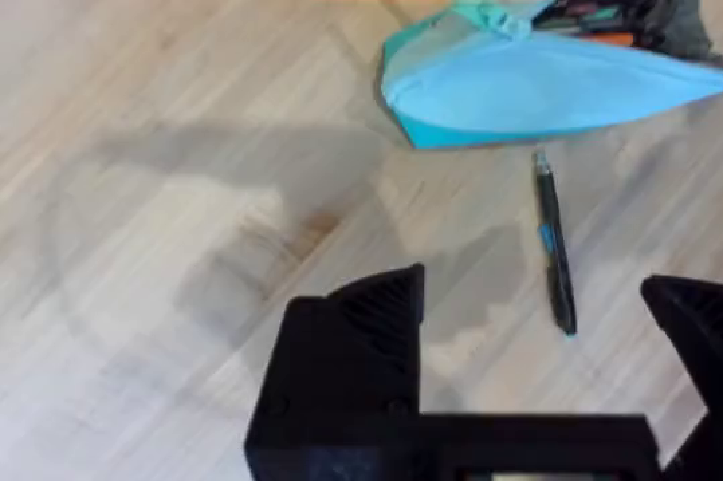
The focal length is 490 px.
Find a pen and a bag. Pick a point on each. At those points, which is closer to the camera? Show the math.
Pen: pixel (557, 243), depth ≈ 36.7 cm
Bag: pixel (537, 82), depth ≈ 28.3 cm
Compare the depths: 28.3 < 36.7
Closer to the camera: bag
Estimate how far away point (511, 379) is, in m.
0.37
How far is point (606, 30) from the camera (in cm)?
33.9
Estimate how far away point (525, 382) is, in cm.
37.7
